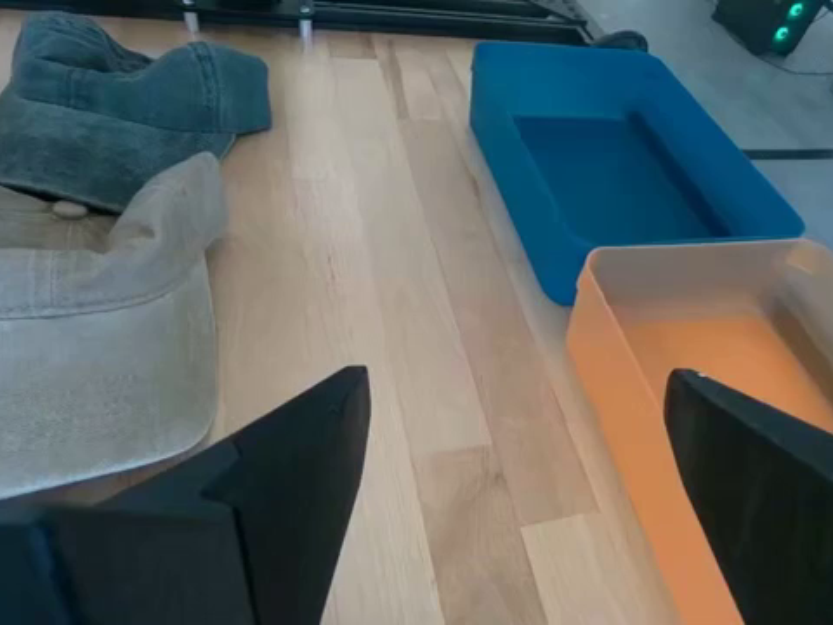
Q: Would a person facing the camera need to reach to their left to get the blue bin at (x=622, y=172)?
A: yes
Q: Is the orange bin at (x=755, y=313)'s pixel x-coordinate less than half the image width?
A: no
Q: Looking at a transparency of this image from the side where it reads correctly, is the orange bin at (x=755, y=313) to the right or left?
A: right
Q: If you counted objects on each side of the photo's vertical midline, which side's count, right or left, would include the hat at (x=104, y=113)?
A: left
